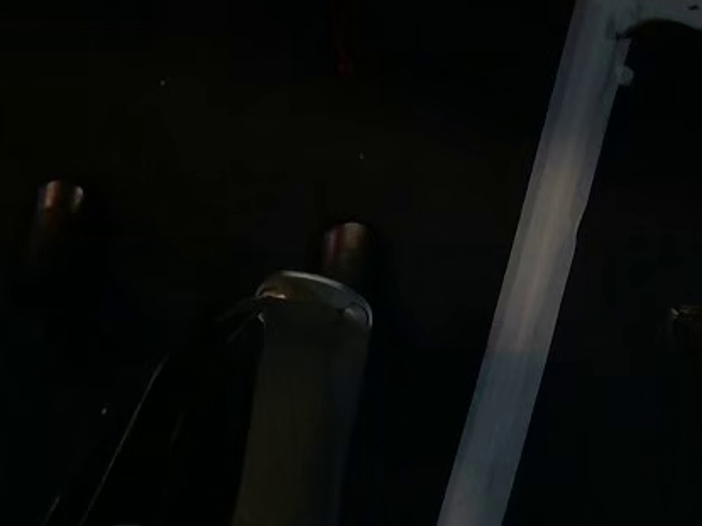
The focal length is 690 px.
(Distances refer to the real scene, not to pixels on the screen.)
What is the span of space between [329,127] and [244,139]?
0.265 ft

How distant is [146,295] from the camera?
68.0 cm

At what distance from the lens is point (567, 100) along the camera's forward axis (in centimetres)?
61.9

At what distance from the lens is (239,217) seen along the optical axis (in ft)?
2.17

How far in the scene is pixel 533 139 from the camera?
0.63m

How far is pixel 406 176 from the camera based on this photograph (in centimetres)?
64.2

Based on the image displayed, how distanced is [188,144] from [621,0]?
1.403 feet

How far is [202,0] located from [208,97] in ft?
0.29

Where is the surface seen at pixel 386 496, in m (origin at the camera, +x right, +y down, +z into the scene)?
(0.037, 0.232, 0.690)

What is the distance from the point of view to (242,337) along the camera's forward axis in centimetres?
10.0

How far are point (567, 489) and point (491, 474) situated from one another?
0.08m

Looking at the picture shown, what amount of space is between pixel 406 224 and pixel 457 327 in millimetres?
111

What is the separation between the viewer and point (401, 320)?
66.2 centimetres

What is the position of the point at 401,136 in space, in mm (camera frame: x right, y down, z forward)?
(48, -120, 638)

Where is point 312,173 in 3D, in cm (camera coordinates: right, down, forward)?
(-3.6, -8.5, 65.0)

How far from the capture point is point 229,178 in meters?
0.66

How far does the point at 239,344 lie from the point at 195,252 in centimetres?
58.8

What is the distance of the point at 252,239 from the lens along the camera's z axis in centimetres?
66.5
